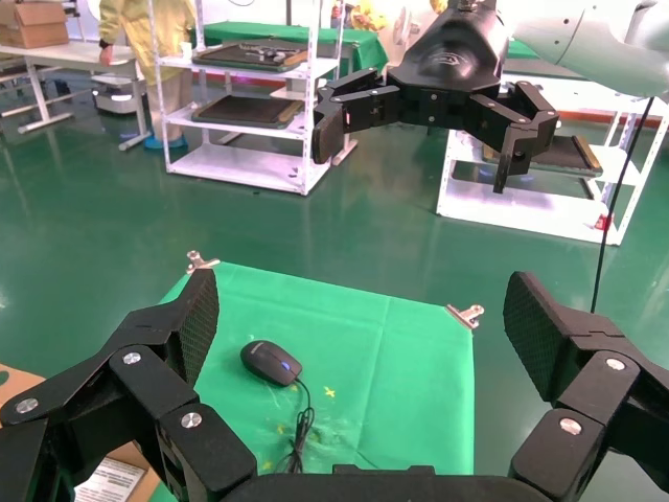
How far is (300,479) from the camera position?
0.071 m

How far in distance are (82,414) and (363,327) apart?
75.2cm

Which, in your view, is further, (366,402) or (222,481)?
(366,402)

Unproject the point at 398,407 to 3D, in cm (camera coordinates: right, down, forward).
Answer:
(9.8, 23.8, 68.8)

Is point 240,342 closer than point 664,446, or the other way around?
point 664,446

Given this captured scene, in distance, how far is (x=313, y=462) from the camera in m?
0.604

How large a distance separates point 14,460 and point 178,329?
4.7 cm

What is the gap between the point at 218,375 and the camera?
720 mm

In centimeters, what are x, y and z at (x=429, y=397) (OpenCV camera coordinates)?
(14.8, 23.0, 70.7)

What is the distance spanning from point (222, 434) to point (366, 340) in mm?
736

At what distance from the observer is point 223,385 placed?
705mm

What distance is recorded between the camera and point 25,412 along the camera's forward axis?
0.294 feet

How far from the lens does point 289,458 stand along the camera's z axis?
604 millimetres

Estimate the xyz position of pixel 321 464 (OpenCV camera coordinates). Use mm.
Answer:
(-17, 286, 603)

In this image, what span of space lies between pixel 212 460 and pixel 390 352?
0.728 meters

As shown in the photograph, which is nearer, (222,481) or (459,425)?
(222,481)

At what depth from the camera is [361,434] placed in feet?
2.117

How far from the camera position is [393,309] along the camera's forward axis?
0.882 metres

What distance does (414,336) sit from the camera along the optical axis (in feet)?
2.698

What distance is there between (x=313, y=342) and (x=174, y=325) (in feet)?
2.252
